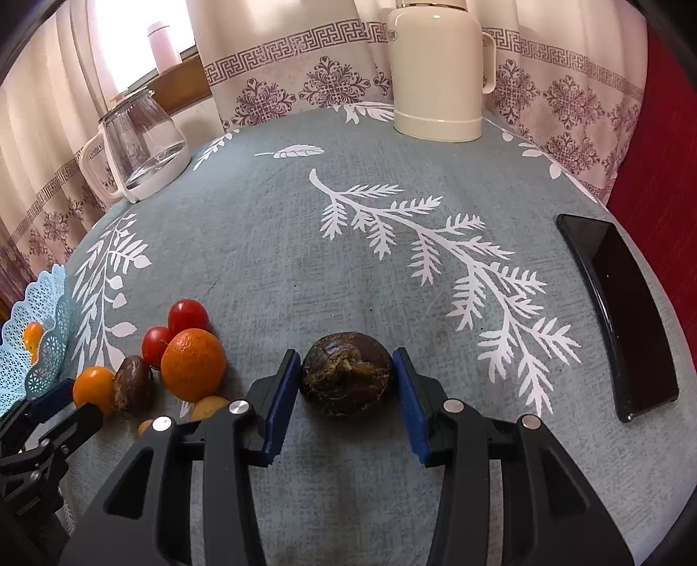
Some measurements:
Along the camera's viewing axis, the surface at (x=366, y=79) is four hundred five millimetres out.
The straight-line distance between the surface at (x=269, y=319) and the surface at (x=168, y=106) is six hundred fifty-six millimetres.
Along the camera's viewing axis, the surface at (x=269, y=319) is one hundred fifty-four millimetres out.
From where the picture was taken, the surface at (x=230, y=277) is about one hundred eighty-three millimetres away.
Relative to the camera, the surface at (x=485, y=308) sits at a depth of one hundred thirty-five millimetres.
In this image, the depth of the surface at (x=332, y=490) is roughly ninety-one millimetres.
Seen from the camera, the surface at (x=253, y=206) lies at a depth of two hundred thirty-six millimetres.
